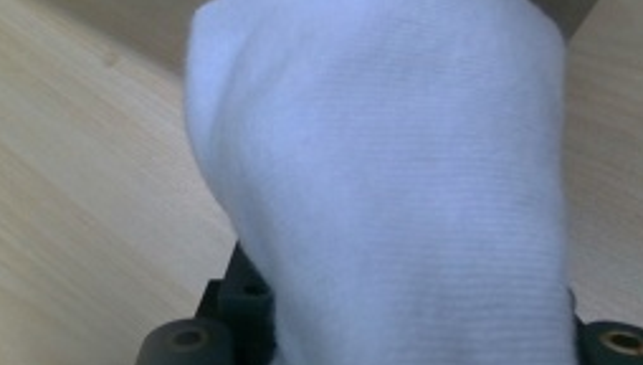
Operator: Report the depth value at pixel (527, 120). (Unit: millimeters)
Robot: That's 73 mm.
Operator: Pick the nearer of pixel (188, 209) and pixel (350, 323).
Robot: The closer one is pixel (350, 323).
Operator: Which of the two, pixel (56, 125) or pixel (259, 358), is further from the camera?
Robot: Pixel (56, 125), it's more distant.
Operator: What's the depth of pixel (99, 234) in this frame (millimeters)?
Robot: About 154 mm.
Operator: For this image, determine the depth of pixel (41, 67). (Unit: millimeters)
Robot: Maybe 188 mm.
